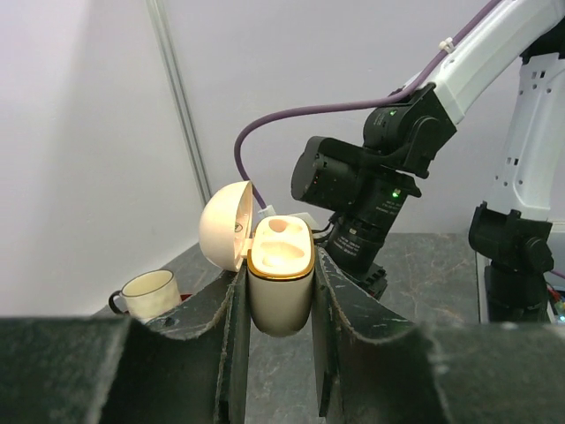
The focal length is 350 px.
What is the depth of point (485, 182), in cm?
73.3
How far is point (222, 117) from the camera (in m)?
0.947
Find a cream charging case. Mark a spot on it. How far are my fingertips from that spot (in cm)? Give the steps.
Where the fingertips would meet: at (283, 257), depth ≈ 14.9 cm
Cream charging case: at (279, 253), depth ≈ 11.9 cm
Ahead = object depth - fingertip depth = 11.9 - 14.9 = -3.0 cm
Right of the fingertips ≈ -0.1 cm
Down from the fingertips ≈ -0.5 cm
Total distance = √(ahead² + right² + down²) = √((-3.0)² + (-0.1)² + (-0.5)²) = 3.0 cm
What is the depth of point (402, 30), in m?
0.695
